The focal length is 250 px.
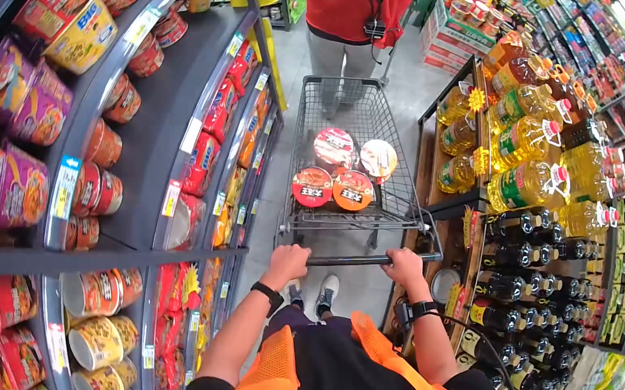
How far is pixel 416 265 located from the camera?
0.602m

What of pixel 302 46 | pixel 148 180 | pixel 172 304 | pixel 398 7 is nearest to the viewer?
pixel 148 180

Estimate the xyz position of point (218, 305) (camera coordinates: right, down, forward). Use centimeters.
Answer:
(-47.1, 54.2, 108.7)

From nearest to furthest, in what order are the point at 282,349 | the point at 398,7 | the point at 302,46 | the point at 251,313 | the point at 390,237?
1. the point at 282,349
2. the point at 251,313
3. the point at 398,7
4. the point at 390,237
5. the point at 302,46

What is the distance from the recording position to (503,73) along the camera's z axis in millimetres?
696

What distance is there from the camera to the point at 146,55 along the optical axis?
54.3 cm

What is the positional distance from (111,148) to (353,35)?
0.912 metres

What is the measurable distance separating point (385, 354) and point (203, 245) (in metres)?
0.705

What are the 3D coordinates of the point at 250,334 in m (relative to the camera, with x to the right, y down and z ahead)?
(-0.132, 0.288, 0.450)

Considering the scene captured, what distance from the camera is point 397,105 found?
1736 millimetres

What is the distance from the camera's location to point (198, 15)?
2.206 ft

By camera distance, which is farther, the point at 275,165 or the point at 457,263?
the point at 275,165

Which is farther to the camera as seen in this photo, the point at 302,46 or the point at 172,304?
the point at 302,46

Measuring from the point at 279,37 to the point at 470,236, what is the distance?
6.917 feet

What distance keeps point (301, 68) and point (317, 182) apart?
1.330m

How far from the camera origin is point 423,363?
16.24 inches

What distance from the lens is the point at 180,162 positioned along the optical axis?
576 millimetres

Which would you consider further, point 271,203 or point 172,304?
point 271,203

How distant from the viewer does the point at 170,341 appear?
0.662 meters

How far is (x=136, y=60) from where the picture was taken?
53.0cm

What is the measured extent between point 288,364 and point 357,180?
656 mm

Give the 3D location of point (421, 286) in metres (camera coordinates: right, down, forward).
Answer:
(0.271, 0.224, 0.546)

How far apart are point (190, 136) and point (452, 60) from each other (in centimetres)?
201.2
